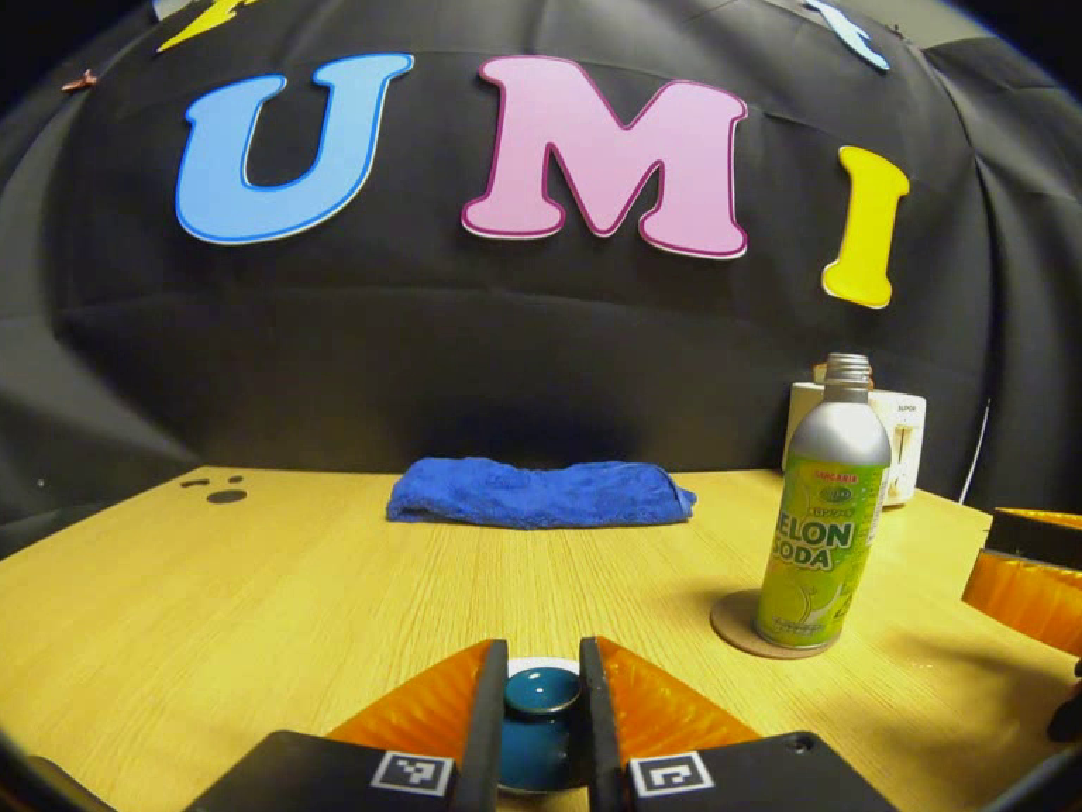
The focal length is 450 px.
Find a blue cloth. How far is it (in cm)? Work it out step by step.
Position in the image: (468, 489)
Opposite edges: (394, 491), (695, 497)
Size in the image = sqrt((695 - 394)^2 + (497 - 491)^2) = 301 px
True size: about 31.2 cm
Distance = focal length * true size / size in the image = 450 * 31.2 / 301 = 46.6 cm
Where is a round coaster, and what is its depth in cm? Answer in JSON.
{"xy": [731, 616], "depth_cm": 25.5}
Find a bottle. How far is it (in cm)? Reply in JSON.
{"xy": [837, 458], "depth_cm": 18.7}
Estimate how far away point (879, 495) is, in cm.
18.5
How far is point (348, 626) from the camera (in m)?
0.241
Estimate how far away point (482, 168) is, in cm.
42.8
